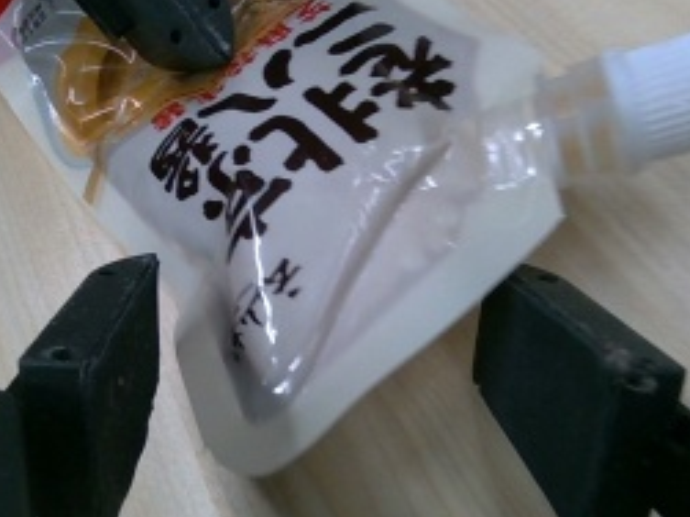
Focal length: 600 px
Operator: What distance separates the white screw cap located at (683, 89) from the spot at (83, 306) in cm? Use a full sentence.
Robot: The white screw cap located at (683, 89) and the spot at (83, 306) sit about 9.4 centimetres from each other.
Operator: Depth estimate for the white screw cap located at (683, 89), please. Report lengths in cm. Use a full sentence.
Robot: From the viewpoint of this photo, the white screw cap located at (683, 89) is 9.8 centimetres away.
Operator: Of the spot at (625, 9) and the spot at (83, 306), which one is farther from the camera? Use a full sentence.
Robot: Of the spot at (83, 306) and the spot at (625, 9), the one sitting further away is the spot at (625, 9).
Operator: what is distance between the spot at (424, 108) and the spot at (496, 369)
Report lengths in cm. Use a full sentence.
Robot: The straight-line distance between the spot at (424, 108) and the spot at (496, 369) is 4.5 centimetres.
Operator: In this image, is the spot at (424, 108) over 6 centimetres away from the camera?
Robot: Yes.
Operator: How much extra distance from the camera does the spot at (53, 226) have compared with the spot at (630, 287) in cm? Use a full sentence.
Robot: The spot at (53, 226) sits deeper in the scene than the spot at (630, 287), by 2.3 centimetres.
